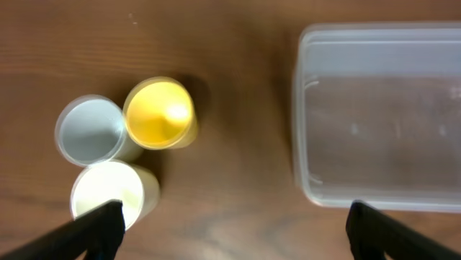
L/R offset from the fingertips to the yellow cup near (160, 114): 100 mm left
sensor-to-yellow cup near (160, 114) distance: 322 mm
